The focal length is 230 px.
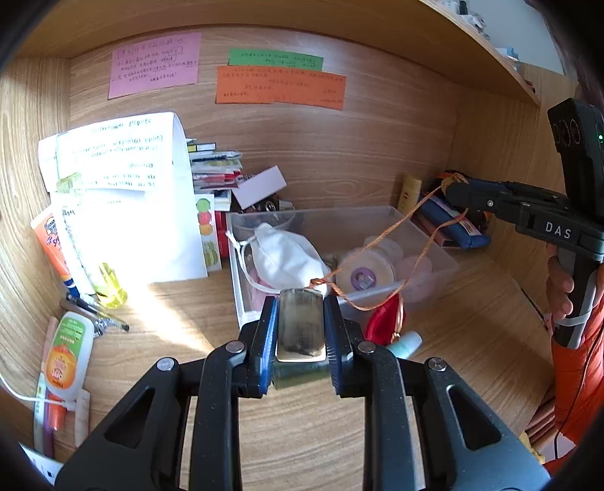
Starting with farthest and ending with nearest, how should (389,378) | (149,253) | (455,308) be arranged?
(455,308)
(149,253)
(389,378)

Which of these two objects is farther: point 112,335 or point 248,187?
point 248,187

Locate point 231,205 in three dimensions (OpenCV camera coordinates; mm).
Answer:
(-99, -55, 315)

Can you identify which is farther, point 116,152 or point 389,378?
point 116,152

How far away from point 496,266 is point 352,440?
0.455 meters

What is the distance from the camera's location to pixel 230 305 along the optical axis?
260 mm

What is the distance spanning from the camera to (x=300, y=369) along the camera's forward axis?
0.170 meters

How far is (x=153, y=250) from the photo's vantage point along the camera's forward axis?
24.7cm

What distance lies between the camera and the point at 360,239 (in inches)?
14.65

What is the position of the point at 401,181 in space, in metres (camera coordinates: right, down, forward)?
(0.224, -0.140, 0.475)

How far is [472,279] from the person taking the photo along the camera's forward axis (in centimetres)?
33.2

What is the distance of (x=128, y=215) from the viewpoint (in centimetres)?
21.1

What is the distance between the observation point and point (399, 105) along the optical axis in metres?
0.368

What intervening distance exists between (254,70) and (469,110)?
475mm

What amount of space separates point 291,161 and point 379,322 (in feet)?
0.970

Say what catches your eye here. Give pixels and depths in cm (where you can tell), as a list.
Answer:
- clear bin [413, 230]
- orange cord [390, 229]
- desk [181, 332]: 21.7 cm
- red pouch [384, 321]: 18.9 cm
- white pouch [283, 257]: 20.7 cm
- pale teal tube [408, 342]: 21.7 cm

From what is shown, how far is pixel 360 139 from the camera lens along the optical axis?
39.2cm

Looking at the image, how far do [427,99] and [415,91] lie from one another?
1.66 inches
